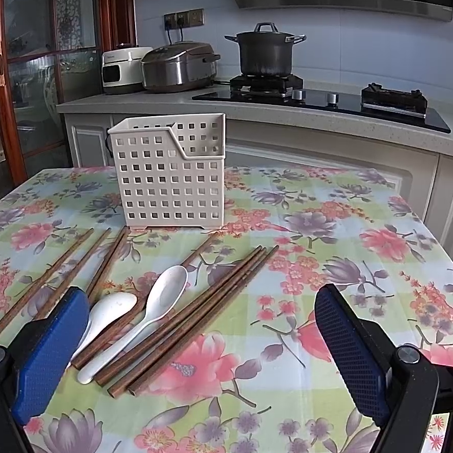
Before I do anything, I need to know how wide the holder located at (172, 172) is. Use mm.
146 millimeters
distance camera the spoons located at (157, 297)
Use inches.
12.3 inches
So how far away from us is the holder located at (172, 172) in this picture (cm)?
40.8 centimeters
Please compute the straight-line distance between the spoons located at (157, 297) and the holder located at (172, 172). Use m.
0.169 meters
